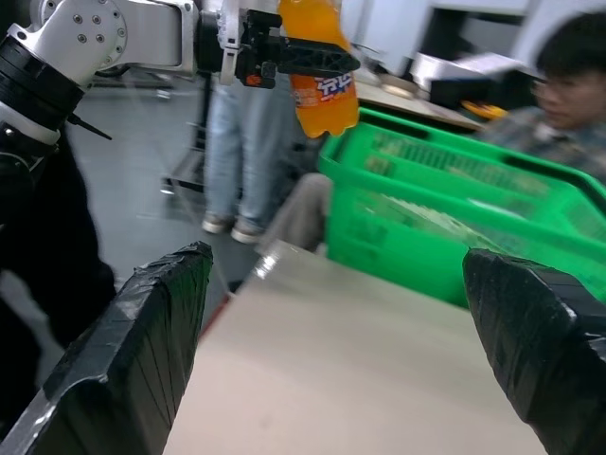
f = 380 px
> Range to the spot at (568, 96)? [mm] Roughly is fine. Just the number.
846
> Report the depth value at the spot at pixel (270, 251). [mm] Roughly is fine. Just the number.
508
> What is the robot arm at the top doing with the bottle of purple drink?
Holding it, but the drink is orange.
> How far does the green basket at (446, 237) sit from the spot at pixel (297, 62)? [mm] Roughly is fine. Just the number.
284
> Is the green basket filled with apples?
No, there are no apples visible in the green basket.
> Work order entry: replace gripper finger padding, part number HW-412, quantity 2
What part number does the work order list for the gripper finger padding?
The work order lists part number HW-412.
> Is the green basket at (446, 237) less than 200 millimeters from the camera? Write 1 for yes and 0 for no.
0
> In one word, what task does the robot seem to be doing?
Transferring
